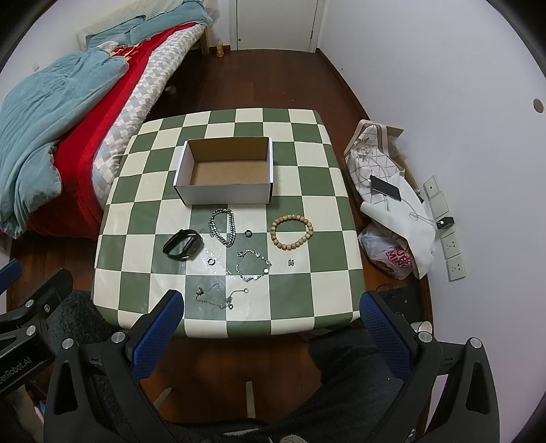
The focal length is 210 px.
Is a small rightward camera yaw a good way to centre the phone? Yes.
One statement says the phone is right of the image centre; another says it is left. Which should be rejected, the first or the second? The second.
